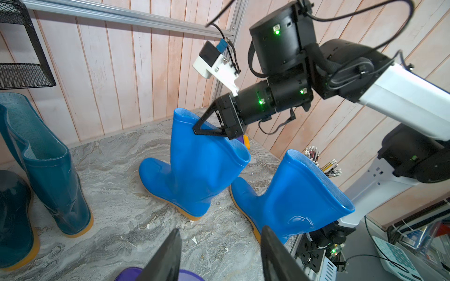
How far must you still advance to be level with the dark teal boot at 61,180?

12.3 centimeters.

Sideways distance, fingertips to the dark teal boot at 61,180?

Left by 23.7 centimeters.

